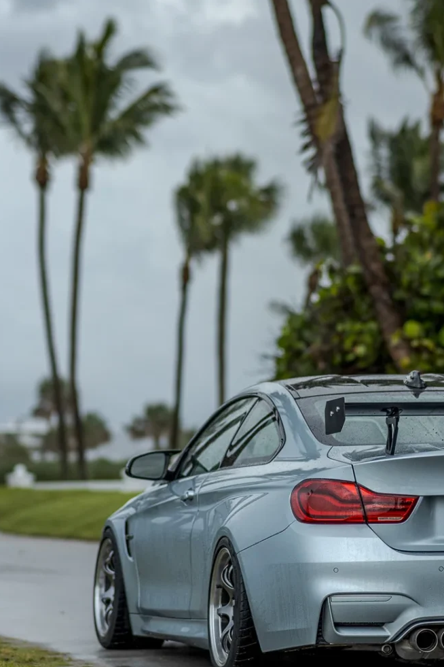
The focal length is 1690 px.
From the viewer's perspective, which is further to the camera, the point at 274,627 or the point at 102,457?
the point at 102,457

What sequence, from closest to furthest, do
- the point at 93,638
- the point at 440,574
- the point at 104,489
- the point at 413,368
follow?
1. the point at 440,574
2. the point at 93,638
3. the point at 413,368
4. the point at 104,489

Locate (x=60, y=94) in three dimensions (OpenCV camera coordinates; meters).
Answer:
(-5.65, -8.32, 59.35)

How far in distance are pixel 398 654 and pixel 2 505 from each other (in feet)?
97.3

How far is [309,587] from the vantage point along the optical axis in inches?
297

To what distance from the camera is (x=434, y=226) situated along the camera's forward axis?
2001 cm

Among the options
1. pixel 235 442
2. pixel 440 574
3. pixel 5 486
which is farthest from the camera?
pixel 5 486

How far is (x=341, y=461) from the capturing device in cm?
780

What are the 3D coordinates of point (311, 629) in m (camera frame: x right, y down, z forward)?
(0.40, 1.33, 7.57)

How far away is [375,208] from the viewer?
209 ft

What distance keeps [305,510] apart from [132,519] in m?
2.73

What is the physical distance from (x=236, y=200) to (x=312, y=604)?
199 ft

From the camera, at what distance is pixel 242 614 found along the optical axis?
8055 millimetres

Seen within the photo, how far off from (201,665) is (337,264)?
14559 millimetres

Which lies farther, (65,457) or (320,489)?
(65,457)

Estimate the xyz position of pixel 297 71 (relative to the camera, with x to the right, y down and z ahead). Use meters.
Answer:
(0.97, -3.40, 21.91)

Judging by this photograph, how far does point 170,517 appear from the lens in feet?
31.1

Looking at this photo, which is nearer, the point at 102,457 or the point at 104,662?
the point at 104,662

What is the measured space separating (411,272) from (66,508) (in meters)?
12.3

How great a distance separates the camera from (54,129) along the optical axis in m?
59.7

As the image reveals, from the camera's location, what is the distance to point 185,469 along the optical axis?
32.0ft

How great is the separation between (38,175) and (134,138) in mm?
4043

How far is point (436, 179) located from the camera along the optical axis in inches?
1707
